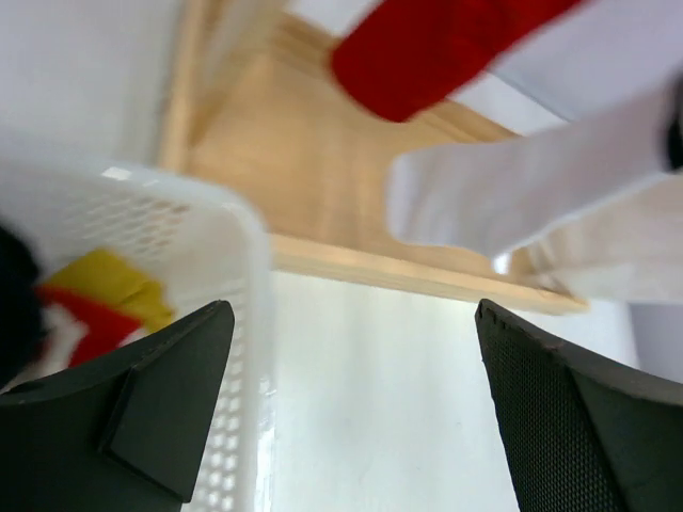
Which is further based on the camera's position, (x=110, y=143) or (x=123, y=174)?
(x=110, y=143)

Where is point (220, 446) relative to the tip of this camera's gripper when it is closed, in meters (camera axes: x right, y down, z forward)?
(-0.074, 0.090, 0.088)

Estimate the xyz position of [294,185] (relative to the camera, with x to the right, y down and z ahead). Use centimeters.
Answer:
(-5.1, -6.9, 40.2)

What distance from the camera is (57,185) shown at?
0.703 ft

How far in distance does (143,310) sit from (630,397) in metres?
0.252

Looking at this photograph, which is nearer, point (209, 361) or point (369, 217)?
point (209, 361)

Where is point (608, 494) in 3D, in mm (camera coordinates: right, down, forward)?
(46, 42, 72)

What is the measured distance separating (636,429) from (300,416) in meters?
0.323

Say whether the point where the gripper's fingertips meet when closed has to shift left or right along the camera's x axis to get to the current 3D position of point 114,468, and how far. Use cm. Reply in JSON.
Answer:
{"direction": "left", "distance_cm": 4.5}

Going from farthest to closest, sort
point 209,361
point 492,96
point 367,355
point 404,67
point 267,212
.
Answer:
point 492,96 > point 367,355 > point 267,212 > point 404,67 > point 209,361

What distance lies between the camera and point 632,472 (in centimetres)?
6.5

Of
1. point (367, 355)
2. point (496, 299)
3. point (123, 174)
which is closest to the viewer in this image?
point (123, 174)

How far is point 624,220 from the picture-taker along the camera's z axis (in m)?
0.511

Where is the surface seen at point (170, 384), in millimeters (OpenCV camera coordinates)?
(-43, 31, 101)

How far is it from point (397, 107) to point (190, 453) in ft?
0.750

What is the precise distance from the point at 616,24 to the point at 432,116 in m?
0.366

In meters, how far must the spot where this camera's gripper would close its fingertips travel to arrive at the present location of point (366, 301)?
0.277

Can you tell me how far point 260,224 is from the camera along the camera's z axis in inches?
10.27

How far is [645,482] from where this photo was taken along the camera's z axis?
0.063m

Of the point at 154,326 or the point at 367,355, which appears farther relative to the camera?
the point at 367,355

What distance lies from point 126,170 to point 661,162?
271mm

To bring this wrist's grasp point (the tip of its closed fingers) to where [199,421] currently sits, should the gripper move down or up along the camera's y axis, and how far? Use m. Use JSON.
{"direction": "down", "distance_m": 0.028}

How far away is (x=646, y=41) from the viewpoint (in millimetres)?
653

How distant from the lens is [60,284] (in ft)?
0.774

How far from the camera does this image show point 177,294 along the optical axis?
295 mm

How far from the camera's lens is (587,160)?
228 mm

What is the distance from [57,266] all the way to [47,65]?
16.3 cm
